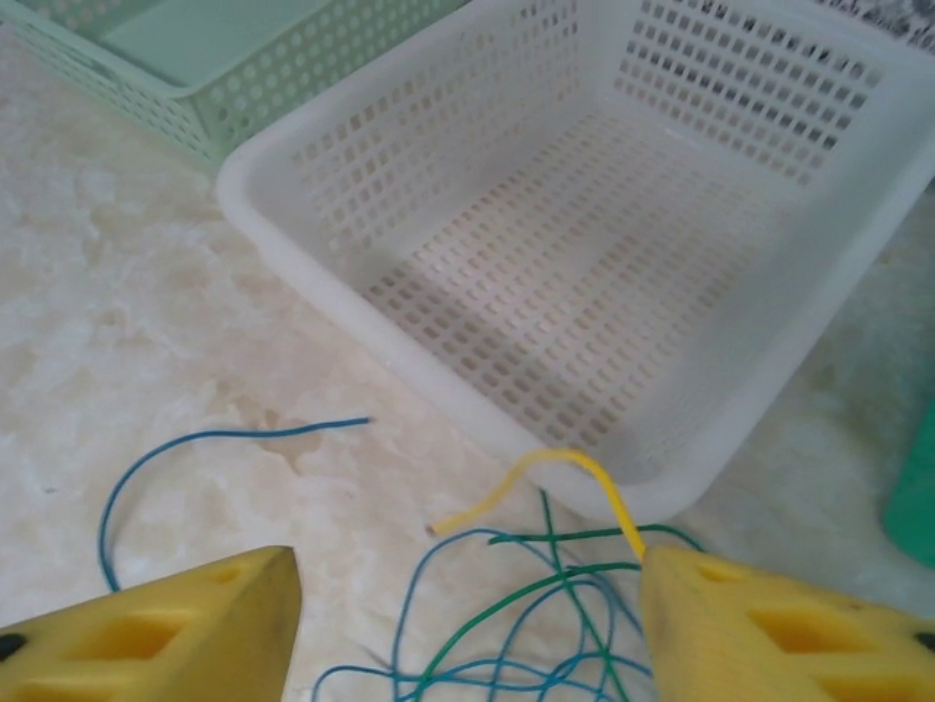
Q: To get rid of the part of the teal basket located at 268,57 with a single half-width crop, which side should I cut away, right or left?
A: Left
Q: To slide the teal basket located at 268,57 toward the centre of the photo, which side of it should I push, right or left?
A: Left
